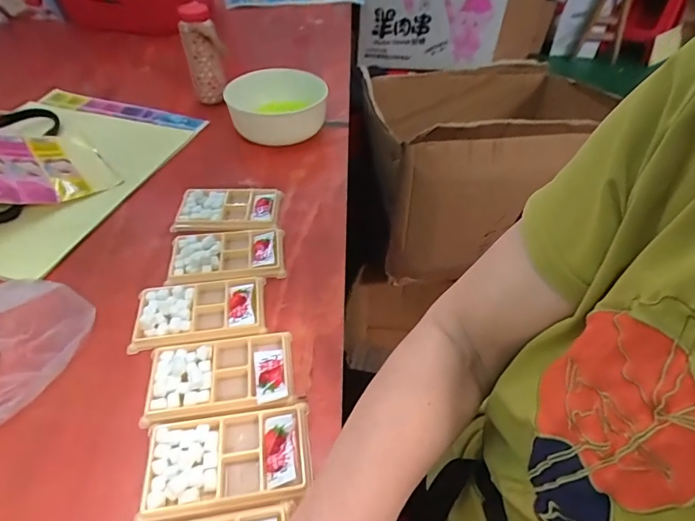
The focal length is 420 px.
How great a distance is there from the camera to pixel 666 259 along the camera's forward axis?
0.194 meters

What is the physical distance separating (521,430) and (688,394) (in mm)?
116

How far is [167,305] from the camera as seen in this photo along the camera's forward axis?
0.453 metres

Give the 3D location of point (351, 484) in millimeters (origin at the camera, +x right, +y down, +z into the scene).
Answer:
(3, 140, 261)

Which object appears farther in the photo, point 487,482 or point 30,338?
point 30,338

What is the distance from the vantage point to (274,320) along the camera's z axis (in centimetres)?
45.2

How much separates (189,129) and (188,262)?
343mm

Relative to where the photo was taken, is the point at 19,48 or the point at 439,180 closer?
the point at 439,180

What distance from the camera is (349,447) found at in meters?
0.282

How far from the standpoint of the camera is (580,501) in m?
0.226

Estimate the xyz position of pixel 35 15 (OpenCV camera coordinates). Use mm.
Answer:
(-778, -611, 1046)

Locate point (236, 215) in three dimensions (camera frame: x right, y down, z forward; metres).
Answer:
(-0.151, -0.062, 0.572)

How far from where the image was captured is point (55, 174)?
0.604 meters

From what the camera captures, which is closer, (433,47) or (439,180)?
(439,180)

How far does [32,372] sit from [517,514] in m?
0.437

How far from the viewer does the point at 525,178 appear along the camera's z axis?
79.9 cm

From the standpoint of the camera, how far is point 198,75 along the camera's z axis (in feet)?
2.440

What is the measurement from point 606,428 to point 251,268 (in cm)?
38.2

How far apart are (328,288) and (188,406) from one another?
0.193 metres

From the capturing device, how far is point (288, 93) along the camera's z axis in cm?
77.5

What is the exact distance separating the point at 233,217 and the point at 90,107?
0.427m

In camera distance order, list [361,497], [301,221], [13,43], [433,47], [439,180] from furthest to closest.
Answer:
[433,47] → [13,43] → [439,180] → [301,221] → [361,497]

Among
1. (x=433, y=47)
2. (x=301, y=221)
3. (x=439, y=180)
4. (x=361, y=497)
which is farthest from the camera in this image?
(x=433, y=47)
